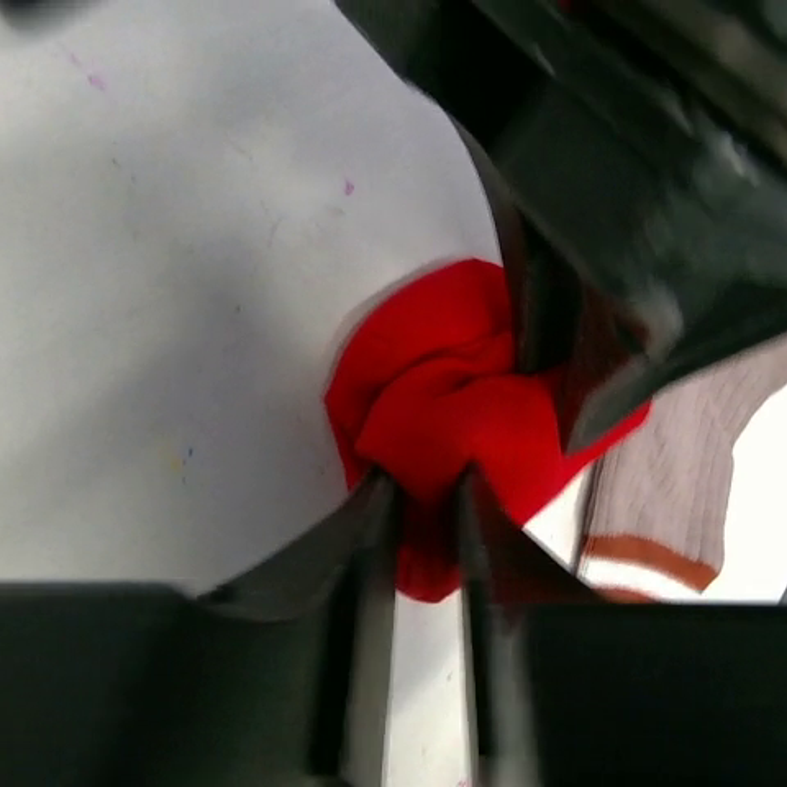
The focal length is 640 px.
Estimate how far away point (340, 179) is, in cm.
15.3
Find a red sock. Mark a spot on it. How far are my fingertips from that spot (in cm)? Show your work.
Where the fingertips would meet: at (431, 474), depth: about 14.9 cm
Red sock: at (443, 410), depth: about 14.6 cm
Ahead = object depth - fingertip depth = 14.6 - 14.9 = -0.3 cm
Right of the fingertips: about 0.3 cm
Down from the fingertips: about -1.5 cm
Total distance = sqrt(ahead^2 + right^2 + down^2) = sqrt((-0.3)^2 + 0.3^2 + (-1.5)^2) = 1.6 cm
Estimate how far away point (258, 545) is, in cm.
14.7
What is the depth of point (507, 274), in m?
0.139
